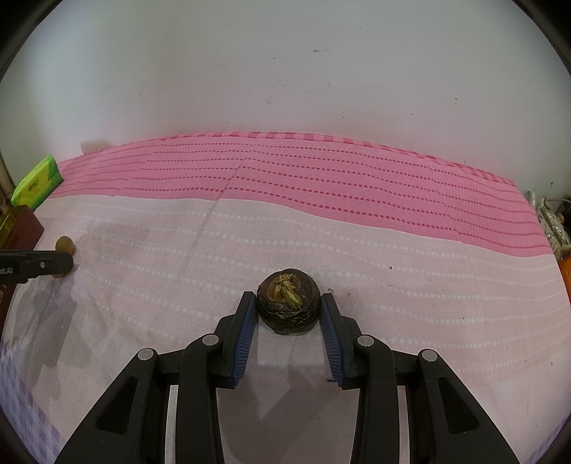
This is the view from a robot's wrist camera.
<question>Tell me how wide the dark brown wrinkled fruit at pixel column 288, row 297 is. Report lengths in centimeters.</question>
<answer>3.3 centimeters</answer>
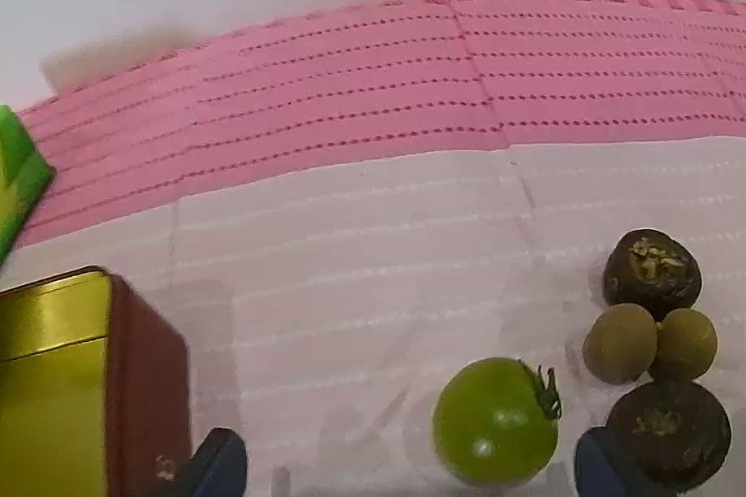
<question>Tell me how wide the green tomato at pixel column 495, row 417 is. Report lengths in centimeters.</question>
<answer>3.5 centimeters</answer>
